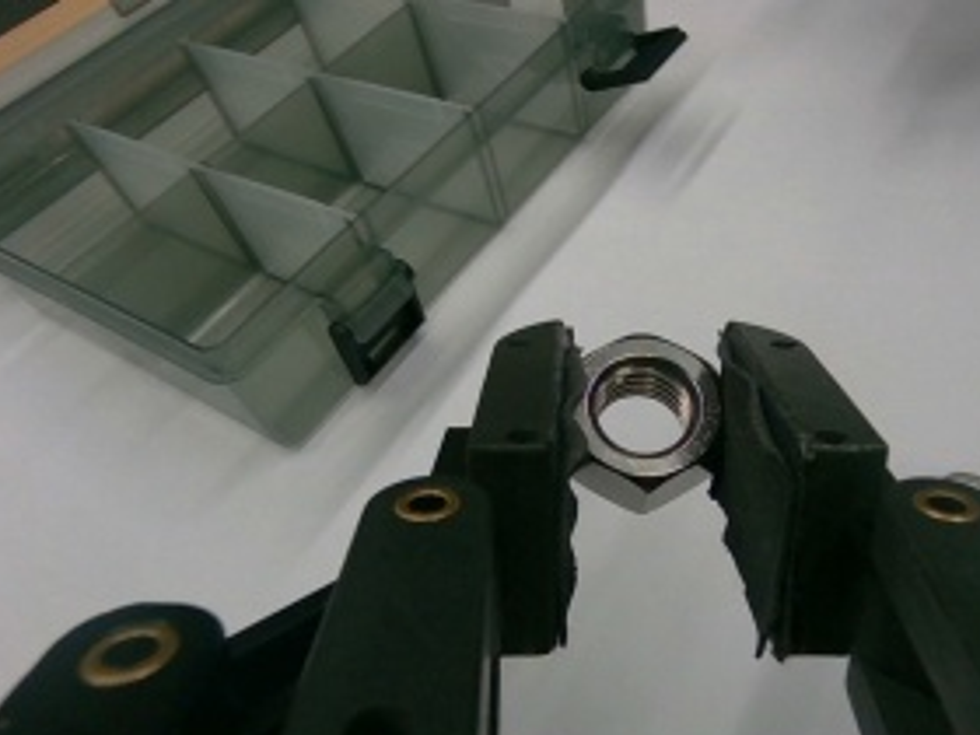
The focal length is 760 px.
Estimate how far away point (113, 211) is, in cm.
26.3
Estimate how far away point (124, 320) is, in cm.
18.0
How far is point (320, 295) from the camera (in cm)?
17.9
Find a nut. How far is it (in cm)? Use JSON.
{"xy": [638, 369], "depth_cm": 11.2}
